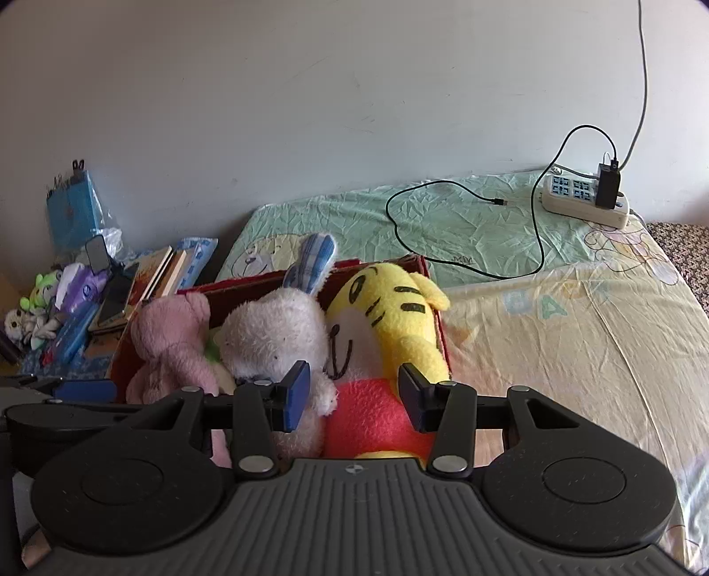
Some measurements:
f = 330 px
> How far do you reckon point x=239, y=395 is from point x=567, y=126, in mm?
~732 mm
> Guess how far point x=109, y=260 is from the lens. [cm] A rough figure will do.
~61 cm
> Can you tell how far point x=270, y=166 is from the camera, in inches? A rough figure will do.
~25 in
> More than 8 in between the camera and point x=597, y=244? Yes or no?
yes
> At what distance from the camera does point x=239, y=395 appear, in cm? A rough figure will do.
~9 cm
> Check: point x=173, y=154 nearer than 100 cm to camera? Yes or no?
yes
